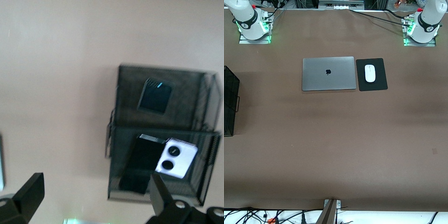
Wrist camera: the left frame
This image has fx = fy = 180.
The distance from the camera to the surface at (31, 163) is 24 inches.
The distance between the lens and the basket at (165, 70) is 20 inches.
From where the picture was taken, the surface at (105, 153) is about 23 inches away.
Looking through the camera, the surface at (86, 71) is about 21 inches away.
